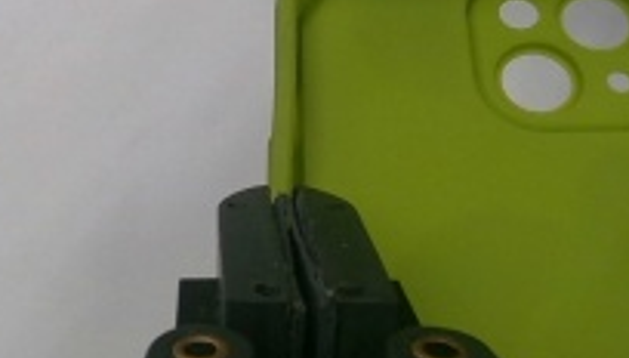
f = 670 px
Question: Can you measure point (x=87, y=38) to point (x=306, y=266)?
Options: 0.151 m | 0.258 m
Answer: 0.258 m

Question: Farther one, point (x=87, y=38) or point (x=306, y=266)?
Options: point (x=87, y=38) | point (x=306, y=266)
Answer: point (x=87, y=38)

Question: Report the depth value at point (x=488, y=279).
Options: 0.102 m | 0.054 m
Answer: 0.102 m

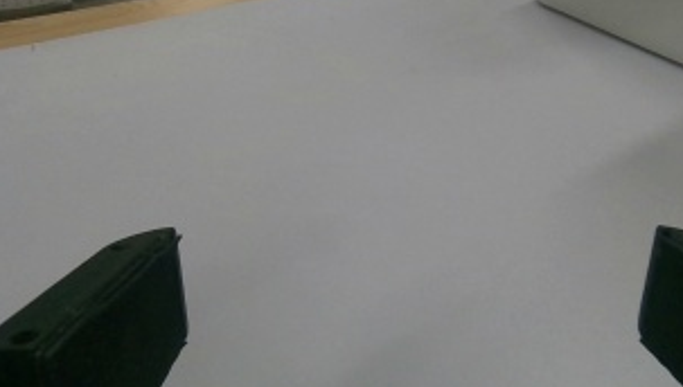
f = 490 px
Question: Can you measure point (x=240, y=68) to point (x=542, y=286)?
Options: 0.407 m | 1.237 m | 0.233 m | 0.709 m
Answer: 0.233 m

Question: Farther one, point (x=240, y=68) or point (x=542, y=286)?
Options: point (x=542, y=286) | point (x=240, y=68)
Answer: point (x=240, y=68)

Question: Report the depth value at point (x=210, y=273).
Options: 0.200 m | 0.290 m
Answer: 0.200 m

